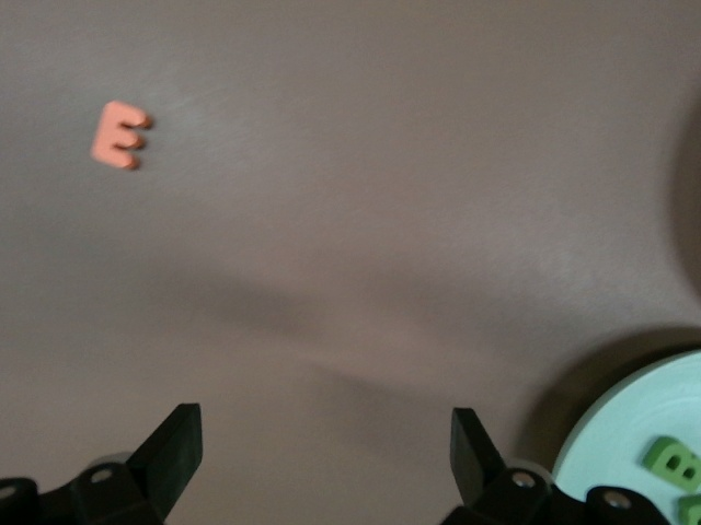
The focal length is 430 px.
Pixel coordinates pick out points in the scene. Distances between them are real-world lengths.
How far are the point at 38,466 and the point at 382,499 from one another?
8.17 inches

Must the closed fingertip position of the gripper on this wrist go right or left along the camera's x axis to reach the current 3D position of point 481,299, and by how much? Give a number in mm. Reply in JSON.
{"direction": "right", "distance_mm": 84}

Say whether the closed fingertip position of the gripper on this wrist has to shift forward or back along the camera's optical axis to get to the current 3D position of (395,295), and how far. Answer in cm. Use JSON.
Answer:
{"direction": "forward", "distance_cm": 8.0}

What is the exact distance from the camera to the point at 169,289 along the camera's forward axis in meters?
0.241

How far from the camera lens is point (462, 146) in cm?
23.5

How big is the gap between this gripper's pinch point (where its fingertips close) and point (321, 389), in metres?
0.087

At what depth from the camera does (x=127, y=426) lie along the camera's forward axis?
0.821 ft

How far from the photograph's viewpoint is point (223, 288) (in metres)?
0.241

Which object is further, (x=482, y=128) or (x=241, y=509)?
(x=241, y=509)

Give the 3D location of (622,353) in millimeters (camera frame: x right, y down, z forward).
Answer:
(160, 52, 251)

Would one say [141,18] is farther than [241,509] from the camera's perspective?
No

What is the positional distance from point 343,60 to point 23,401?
26.9cm

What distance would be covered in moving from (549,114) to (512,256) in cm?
8.1

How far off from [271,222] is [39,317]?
14.4cm

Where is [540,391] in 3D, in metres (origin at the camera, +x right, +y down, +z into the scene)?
(0.112, 0.074, 0.252)

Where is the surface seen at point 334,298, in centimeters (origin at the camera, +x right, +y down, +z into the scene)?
(-1.1, 1.8, 24.3)

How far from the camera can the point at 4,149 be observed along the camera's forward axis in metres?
0.230

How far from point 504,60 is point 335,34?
0.093 metres

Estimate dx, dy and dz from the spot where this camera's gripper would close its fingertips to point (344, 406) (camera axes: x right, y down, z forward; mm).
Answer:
(5, 20, 87)

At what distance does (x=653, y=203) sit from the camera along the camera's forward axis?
241mm

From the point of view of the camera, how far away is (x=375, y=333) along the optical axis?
9.70 inches

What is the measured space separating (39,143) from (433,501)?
1.008 feet

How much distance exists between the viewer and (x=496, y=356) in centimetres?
25.0

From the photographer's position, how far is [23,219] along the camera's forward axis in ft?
0.769
